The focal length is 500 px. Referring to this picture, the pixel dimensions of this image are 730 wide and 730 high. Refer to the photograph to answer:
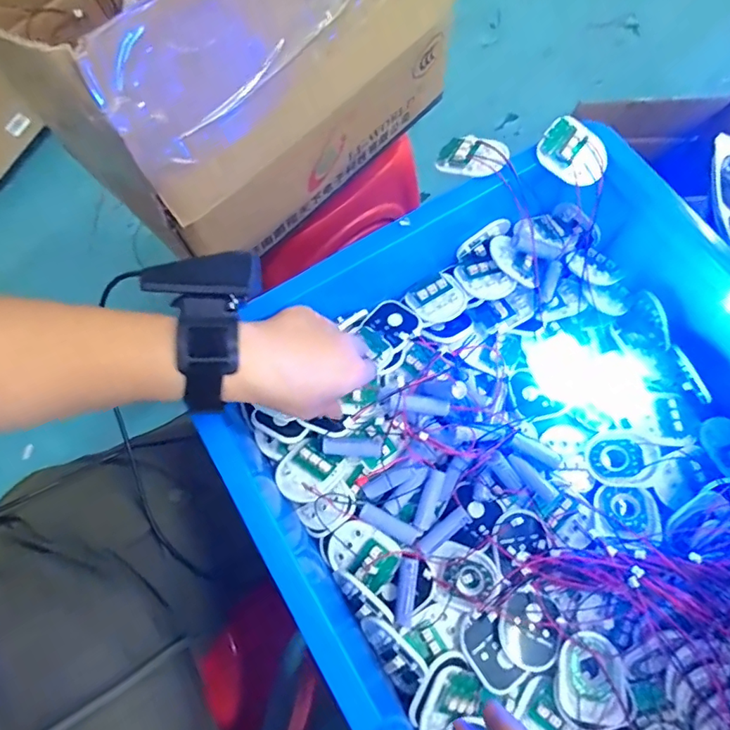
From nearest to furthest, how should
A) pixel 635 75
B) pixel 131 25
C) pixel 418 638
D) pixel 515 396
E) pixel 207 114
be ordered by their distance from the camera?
pixel 131 25
pixel 207 114
pixel 418 638
pixel 515 396
pixel 635 75

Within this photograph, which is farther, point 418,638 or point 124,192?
point 418,638

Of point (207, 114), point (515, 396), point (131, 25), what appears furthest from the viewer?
point (515, 396)

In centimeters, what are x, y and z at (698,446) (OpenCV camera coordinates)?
(28.7, 7.0, 42.8)

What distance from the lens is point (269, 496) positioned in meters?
0.42

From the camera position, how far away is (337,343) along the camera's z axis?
346 millimetres

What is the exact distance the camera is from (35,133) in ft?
3.88

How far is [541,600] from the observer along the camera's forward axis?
39.9 centimetres

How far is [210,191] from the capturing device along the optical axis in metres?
0.38

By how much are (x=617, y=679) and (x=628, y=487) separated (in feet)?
0.47

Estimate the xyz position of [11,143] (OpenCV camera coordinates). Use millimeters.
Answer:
(-878, -551, 1236)

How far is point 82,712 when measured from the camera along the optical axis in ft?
0.87

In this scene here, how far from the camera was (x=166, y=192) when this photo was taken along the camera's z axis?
35.8cm

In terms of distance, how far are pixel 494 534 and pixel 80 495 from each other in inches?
13.57

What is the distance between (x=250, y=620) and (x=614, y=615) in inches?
14.15

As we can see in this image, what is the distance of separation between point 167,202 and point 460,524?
341 millimetres

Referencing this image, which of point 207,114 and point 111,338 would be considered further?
point 207,114

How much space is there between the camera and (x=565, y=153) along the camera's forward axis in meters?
0.41

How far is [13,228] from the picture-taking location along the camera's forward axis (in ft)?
4.06

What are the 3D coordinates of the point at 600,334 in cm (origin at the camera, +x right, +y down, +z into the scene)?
(22.2, -2.9, 46.8)

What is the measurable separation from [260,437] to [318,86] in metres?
0.29

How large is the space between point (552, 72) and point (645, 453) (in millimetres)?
1143

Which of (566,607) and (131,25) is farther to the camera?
(566,607)
